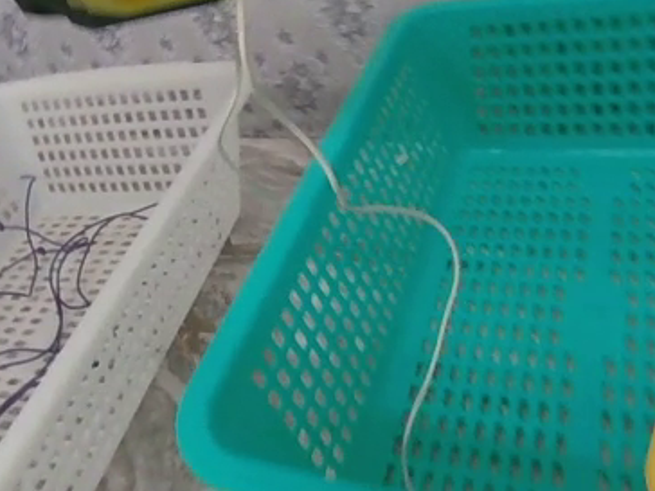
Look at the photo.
**Relative to the camera, is point (78, 213) farther off than point (58, 439)? Answer yes or no.**
Yes.

**How far is point (409, 160) located from point (58, 439)? No need to be exact.**
About 10 inches.

**Estimate the real-world distance between point (384, 133) and point (612, 385). No need to be exact.**
It's about 7 inches.

**Can you measure point (319, 357) to point (252, 421)? No need to be exact.**
roughly 2 inches

**Need depth of point (384, 133) from the camera. No need to be exact.**
Roughly 16 inches from the viewpoint.

**Checking: how far is point (252, 421) from my camera right now? No need to be exact.**
Depth: 11 inches.

